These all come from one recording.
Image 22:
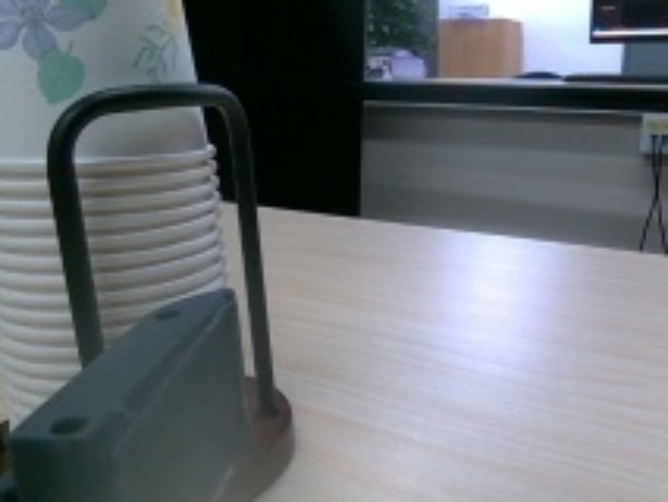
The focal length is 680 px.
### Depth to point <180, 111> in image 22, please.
0.213 m

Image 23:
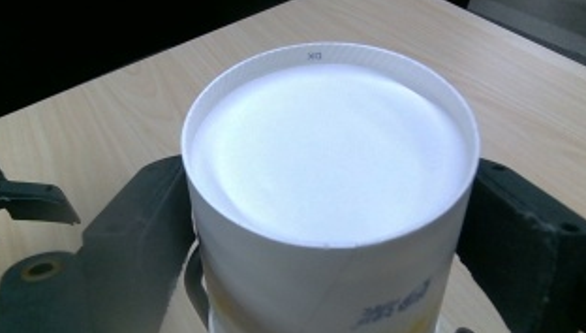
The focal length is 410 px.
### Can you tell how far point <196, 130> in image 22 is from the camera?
0.219 m

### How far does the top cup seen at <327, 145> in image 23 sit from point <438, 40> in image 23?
0.393 m

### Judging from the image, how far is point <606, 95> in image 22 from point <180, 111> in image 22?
1.362 m

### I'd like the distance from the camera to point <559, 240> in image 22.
1.584 m

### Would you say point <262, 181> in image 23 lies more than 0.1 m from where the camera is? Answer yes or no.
no

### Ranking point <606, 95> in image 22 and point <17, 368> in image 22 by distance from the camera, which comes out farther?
point <606, 95> in image 22

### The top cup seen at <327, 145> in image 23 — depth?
0.078 m

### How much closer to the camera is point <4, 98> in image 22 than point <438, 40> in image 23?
0.223 m

